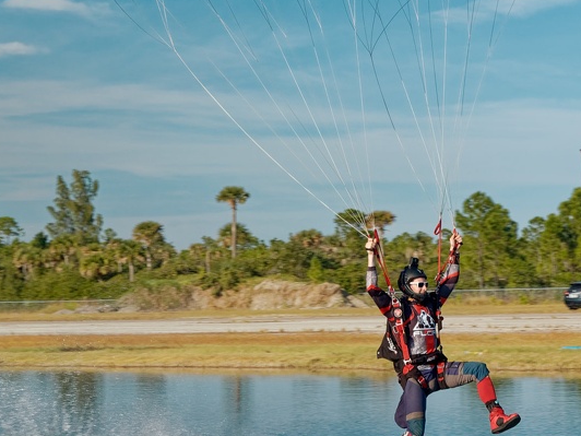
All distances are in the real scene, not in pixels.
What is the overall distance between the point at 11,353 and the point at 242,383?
12.9 metres

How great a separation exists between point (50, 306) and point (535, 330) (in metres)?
39.0

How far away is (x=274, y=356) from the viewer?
3304 cm

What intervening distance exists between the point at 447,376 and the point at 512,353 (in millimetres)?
16344

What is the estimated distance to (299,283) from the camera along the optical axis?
231 ft

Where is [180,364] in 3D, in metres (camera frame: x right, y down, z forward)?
(-3.19, 4.27, 33.93)

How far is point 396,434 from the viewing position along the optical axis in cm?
1907

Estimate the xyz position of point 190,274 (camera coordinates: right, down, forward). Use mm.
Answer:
(-6671, 3792, 77537)

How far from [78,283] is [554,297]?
32627 millimetres

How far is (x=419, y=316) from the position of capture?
14.2 m

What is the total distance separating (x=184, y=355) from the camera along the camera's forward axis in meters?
35.0

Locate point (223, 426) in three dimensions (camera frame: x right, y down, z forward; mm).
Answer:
(-1207, 3781, 21051)

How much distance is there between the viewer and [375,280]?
13.7 m

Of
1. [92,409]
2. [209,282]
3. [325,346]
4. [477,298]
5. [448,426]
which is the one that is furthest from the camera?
[209,282]

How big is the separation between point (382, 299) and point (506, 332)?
999 inches

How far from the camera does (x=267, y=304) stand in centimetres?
7028

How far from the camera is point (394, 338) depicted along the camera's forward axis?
14.2m

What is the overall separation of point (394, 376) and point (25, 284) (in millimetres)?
57546

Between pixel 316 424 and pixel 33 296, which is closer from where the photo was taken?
pixel 316 424

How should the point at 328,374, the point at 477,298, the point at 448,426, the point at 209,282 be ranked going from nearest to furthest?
1. the point at 448,426
2. the point at 328,374
3. the point at 477,298
4. the point at 209,282

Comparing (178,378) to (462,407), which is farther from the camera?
(178,378)

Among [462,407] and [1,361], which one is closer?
[462,407]

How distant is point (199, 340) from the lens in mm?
42161
